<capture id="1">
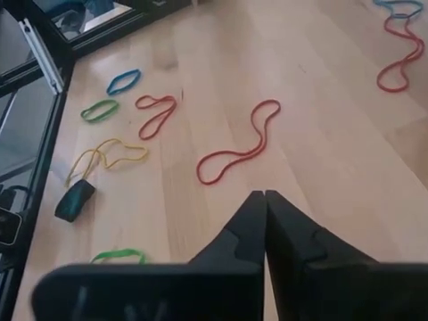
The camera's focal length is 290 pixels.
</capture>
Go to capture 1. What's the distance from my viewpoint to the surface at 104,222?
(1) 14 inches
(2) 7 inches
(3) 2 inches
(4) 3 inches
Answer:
1
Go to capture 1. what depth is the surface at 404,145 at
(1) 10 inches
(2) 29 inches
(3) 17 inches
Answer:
1
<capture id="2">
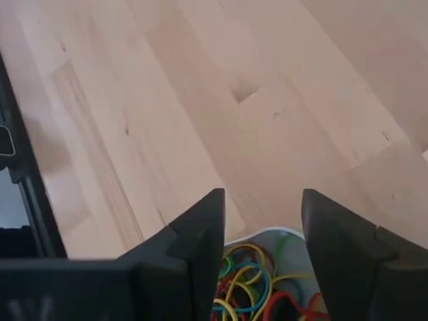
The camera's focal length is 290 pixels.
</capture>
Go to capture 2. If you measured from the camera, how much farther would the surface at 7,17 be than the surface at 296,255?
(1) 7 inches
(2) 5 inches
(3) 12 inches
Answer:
1
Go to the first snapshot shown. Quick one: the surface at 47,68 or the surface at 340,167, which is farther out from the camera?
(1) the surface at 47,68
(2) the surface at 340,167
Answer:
1
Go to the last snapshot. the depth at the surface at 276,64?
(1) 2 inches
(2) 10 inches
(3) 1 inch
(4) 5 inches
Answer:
2
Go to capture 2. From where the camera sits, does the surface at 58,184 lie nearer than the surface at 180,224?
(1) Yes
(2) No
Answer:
2
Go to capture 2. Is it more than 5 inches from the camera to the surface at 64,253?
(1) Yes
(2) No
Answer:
1
